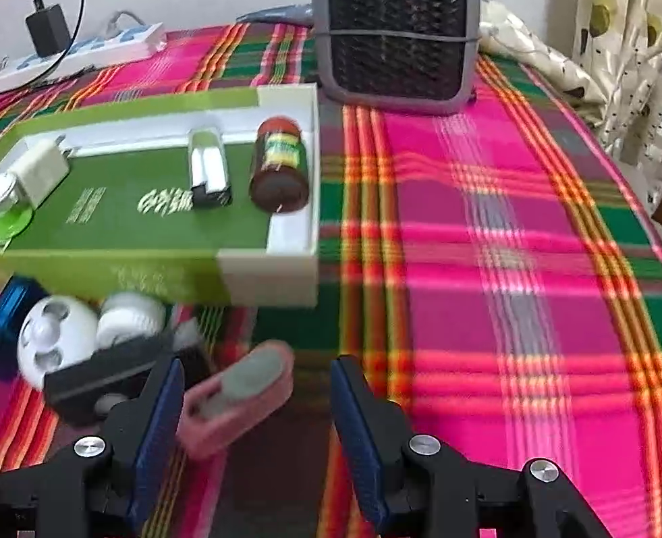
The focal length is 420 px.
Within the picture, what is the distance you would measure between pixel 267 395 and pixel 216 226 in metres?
0.11

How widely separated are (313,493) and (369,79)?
0.25m

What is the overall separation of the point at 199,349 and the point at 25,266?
103 mm

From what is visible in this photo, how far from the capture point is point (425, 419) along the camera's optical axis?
0.484 feet

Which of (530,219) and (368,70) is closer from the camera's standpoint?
(530,219)

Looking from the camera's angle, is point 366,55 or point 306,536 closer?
point 306,536

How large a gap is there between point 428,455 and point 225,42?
1.571 feet

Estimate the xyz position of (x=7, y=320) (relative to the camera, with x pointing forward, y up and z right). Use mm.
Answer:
(146, -25, -146)

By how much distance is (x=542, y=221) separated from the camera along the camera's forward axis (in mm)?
220

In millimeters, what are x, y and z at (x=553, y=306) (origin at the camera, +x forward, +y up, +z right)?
(181, -18, 109)

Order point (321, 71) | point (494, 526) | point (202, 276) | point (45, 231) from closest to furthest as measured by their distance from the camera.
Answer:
point (494, 526) → point (202, 276) → point (45, 231) → point (321, 71)

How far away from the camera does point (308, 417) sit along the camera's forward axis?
14.8cm

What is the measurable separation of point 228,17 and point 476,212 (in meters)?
0.55

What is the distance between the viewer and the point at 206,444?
0.12 metres

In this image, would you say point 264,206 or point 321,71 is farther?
point 321,71

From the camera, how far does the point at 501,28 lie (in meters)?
0.38

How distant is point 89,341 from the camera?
0.499 ft

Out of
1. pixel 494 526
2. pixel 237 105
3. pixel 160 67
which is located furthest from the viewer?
pixel 160 67

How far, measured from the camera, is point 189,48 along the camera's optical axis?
414 mm

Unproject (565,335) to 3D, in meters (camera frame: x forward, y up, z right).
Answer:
(0.171, -0.030, 0.111)

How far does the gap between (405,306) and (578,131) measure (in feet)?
0.84

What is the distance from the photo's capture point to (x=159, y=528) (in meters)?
0.12

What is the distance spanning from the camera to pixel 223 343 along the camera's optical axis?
0.550 feet
